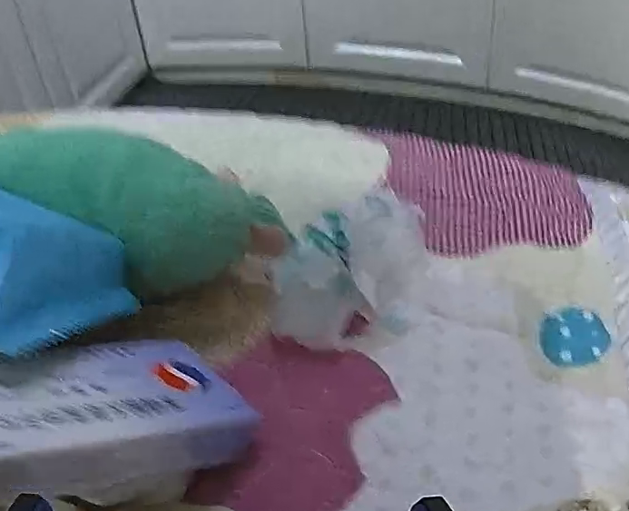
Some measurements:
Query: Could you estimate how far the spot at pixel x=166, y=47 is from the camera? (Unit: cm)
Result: 145.4 cm
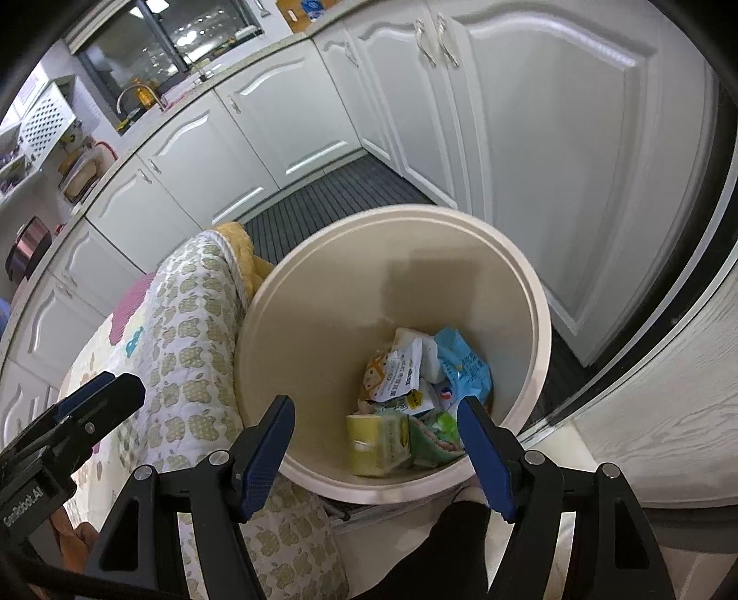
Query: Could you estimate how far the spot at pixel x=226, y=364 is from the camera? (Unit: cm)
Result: 19.8 cm
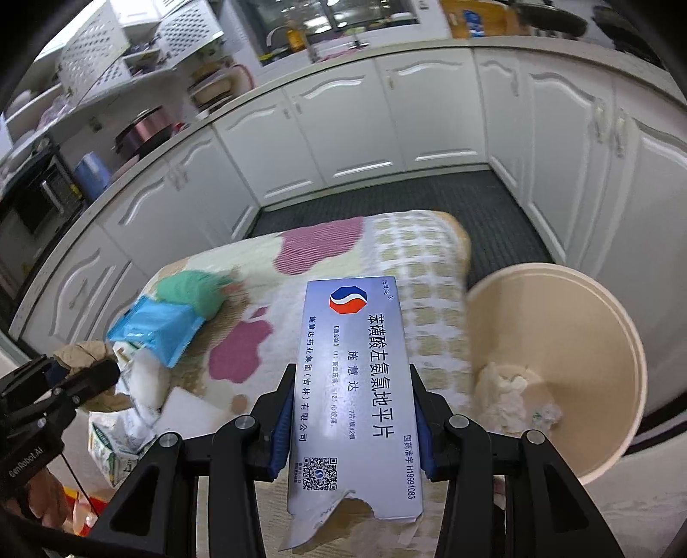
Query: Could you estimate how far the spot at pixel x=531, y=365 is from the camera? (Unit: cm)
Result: 38.7 cm
